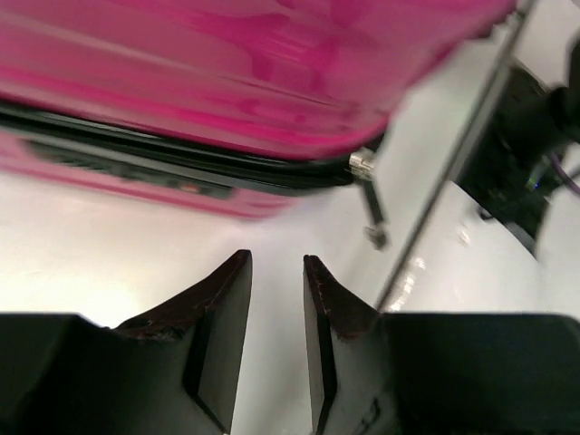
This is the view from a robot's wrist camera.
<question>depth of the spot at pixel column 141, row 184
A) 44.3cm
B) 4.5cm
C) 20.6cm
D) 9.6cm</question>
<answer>C</answer>
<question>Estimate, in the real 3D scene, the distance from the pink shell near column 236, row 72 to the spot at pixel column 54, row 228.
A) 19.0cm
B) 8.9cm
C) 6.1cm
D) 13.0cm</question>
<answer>A</answer>
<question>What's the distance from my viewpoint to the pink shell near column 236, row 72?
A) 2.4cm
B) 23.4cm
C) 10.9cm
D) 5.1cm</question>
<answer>C</answer>
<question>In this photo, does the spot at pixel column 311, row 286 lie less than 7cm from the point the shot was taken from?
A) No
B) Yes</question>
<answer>A</answer>
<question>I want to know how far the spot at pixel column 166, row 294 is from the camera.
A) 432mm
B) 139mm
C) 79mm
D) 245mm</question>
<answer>D</answer>
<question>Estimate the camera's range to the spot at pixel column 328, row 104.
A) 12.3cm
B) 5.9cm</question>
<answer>A</answer>
